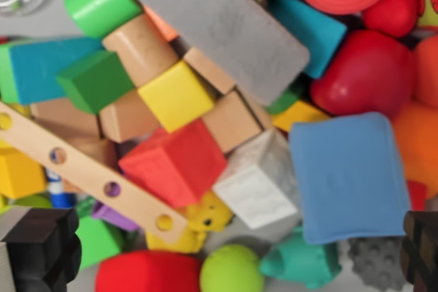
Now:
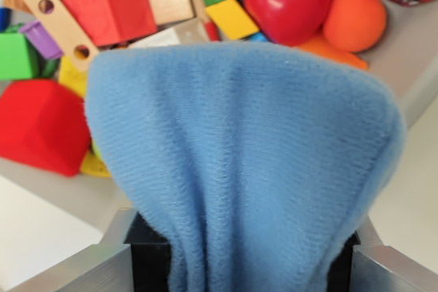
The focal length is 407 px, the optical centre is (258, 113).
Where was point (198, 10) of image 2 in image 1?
[264, 122]
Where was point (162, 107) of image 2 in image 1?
out of view
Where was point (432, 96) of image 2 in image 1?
out of view
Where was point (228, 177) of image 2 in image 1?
out of view
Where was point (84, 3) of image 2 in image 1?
[150, 171]
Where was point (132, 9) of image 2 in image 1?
[198, 154]
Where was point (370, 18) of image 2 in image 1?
out of view
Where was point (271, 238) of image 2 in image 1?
out of view
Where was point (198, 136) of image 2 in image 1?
out of view
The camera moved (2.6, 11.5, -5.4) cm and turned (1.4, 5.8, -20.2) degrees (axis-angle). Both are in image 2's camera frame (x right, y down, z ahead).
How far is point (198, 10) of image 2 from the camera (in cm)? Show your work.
Match in image 1: (264, 122)
Lens distortion: small
Corrected for the turn = (264, 122) rotated by (-1.4, -5.8, 20.2) degrees = (218, 126)
Disparity in y = 126 - 10 = 116 px
Pixels from centre = 126 - 113 = 13 px
Depth = (focal length * move down - pixels from centre * move ahead) / disparity = (407 * 11.5 - 13 * (-5.4)) / 116 = (4680.5 - (-70.2)) / 116 = 4750.7 / 116 = 41.0 cm
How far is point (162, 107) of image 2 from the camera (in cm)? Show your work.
Match in image 1: out of view, so can't triangulate
Depth by eye ≈ 8.2 cm
